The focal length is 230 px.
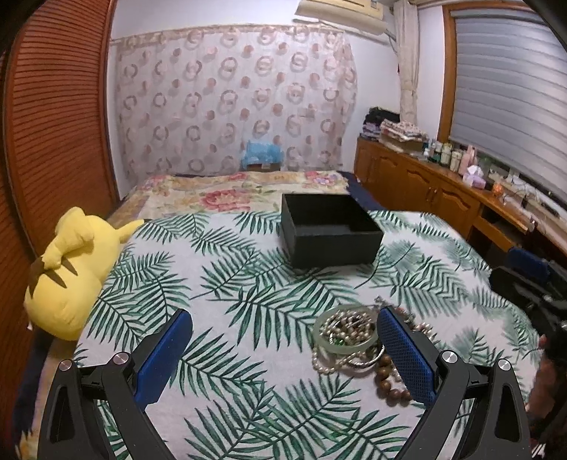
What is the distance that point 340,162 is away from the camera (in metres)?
2.23

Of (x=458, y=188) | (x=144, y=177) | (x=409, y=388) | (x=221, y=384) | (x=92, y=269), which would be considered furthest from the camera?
(x=144, y=177)

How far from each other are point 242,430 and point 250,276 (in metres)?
0.19

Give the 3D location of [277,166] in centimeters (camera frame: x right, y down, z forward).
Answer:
(-5.4, -58.3, 204.3)

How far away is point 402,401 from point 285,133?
7.233ft

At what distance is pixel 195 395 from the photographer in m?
0.15

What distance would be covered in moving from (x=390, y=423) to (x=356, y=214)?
321mm

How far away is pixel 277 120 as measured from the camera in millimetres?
1996

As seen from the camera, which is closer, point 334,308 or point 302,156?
point 334,308

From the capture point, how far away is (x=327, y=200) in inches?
15.62

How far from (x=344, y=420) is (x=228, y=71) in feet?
7.41

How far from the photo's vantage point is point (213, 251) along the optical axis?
335 mm

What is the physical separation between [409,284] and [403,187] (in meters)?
1.59

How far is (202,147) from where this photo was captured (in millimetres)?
1952

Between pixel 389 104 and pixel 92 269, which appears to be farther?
pixel 389 104

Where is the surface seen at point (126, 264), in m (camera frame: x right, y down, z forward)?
(-0.243, 0.050, 0.290)

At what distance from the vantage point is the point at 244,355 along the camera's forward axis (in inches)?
7.83

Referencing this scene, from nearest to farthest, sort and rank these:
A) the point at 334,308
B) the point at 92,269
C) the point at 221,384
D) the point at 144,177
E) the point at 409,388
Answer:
the point at 409,388 < the point at 221,384 < the point at 334,308 < the point at 92,269 < the point at 144,177

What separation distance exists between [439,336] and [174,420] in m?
0.30

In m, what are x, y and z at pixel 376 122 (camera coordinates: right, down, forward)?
(0.894, -1.062, 1.932)

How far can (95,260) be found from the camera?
469mm

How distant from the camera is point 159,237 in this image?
1.173 ft

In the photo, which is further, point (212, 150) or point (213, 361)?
point (212, 150)
